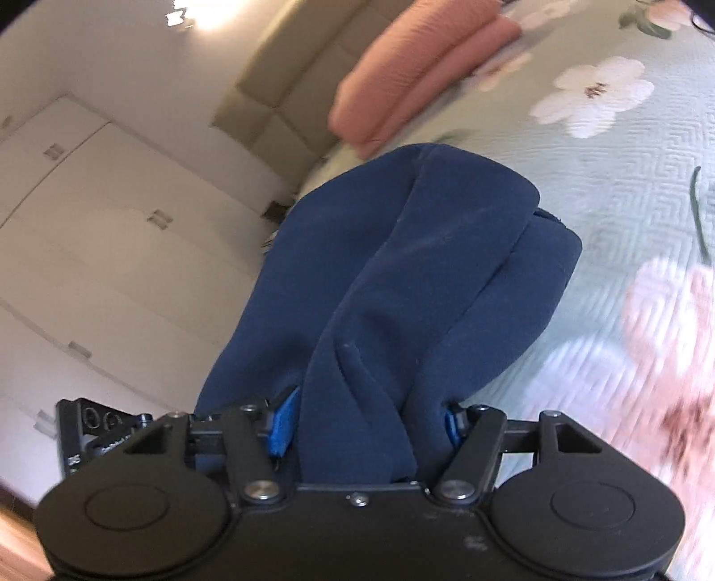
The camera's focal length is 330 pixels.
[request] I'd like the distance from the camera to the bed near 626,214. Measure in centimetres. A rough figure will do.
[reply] 20cm
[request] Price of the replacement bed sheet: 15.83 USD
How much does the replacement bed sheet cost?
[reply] The replacement bed sheet costs 15.83 USD.
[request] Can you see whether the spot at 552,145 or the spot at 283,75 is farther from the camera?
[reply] The spot at 283,75
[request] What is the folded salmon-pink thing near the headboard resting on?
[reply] It is resting on the bed, on top of the flowery cover.
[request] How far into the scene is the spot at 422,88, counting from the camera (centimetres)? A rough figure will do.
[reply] 71cm
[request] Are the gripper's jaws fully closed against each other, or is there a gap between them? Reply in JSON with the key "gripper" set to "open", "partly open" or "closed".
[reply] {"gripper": "partly open"}
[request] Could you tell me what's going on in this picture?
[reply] A black gripper has a piece of dark blue fabric between its jaws in a bedroom, with a flower-patterned bed, a folded pink item and white cabinets behind it.
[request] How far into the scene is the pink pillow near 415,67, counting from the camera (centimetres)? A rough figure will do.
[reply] 66cm
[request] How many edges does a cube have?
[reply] A cube has 12 edges.
